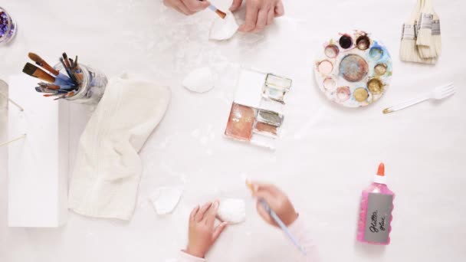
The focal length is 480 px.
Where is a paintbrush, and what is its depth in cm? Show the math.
Pixel: (277, 219)
Opposite edges: (246, 180), (305, 254)
Apparent span = sqrt((305 - 246)**2 + (254 - 180)**2) = 95 px
Real span ~ 18.1 cm
Distance = focal length * real span / apparent span = 480 * 18.1 / 95 = 91.5 cm
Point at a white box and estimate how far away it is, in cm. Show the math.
Pixel: (37, 157)
Opposite edges: (32, 77), (40, 226)
Apparent span = sqrt((40 - 32)**2 + (226 - 77)**2) = 149 px
Real span ~ 30.6 cm
Distance = focal length * real span / apparent span = 480 * 30.6 / 149 = 98.6 cm
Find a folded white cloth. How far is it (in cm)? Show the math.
Pixel: (116, 148)
Opposite edges: (90, 215), (140, 80)
Apparent span = sqrt((140 - 90)**2 + (215 - 80)**2) = 144 px
Real span ~ 30.2 cm
Distance = focal length * real span / apparent span = 480 * 30.2 / 144 = 100.7 cm
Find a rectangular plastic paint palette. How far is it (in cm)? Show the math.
Pixel: (257, 108)
Opposite edges: (249, 142), (267, 73)
Apparent span = sqrt((267 - 249)**2 + (142 - 73)**2) = 71 px
Real span ~ 15.2 cm
Distance = focal length * real span / apparent span = 480 * 15.2 / 71 = 102.8 cm
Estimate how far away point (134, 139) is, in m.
1.009
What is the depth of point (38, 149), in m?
0.982
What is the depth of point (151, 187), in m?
1.033
